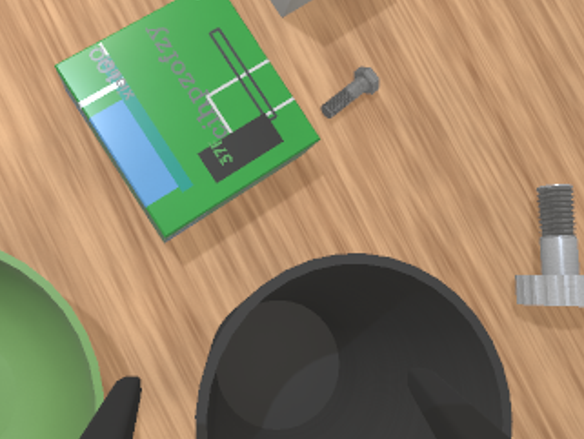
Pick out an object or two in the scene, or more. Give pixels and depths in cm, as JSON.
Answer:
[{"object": "box", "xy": [188, 108], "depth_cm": 22.5}, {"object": "cup", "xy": [341, 403], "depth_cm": 24.6}, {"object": "bolt", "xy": [352, 91], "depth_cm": 26.8}]

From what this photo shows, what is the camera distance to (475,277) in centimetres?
28.4

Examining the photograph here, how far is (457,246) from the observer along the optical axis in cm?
28.4

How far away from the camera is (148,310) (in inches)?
9.59

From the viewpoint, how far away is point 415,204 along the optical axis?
0.281 m

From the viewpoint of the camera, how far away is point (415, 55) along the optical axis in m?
0.290

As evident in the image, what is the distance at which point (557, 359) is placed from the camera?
0.290 meters

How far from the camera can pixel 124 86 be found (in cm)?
21.9

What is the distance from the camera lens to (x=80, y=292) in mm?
237
